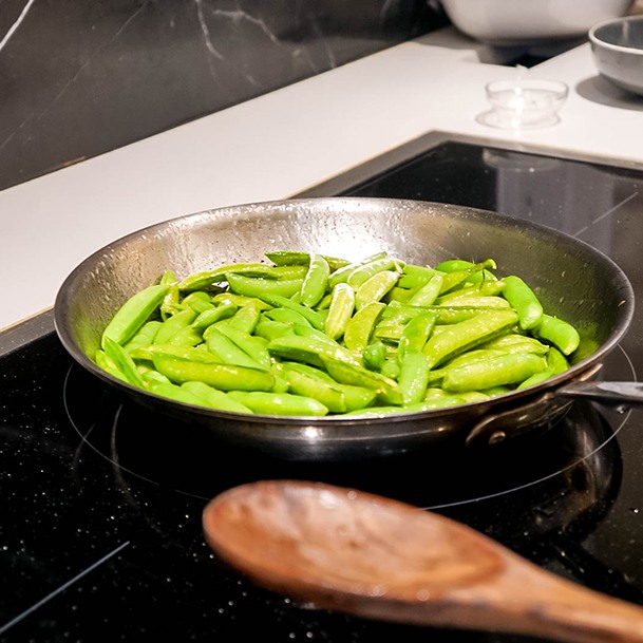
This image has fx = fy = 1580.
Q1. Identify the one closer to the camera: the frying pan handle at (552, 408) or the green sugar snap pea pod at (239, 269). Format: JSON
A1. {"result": "frying pan handle"}

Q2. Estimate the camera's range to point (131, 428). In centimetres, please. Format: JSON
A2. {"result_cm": 80}

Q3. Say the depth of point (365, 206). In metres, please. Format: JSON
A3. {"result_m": 0.94}

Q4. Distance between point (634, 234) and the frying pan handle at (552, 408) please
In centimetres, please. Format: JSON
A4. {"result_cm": 31}

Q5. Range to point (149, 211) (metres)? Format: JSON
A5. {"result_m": 1.07}

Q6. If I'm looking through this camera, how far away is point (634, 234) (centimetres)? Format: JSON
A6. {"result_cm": 101}

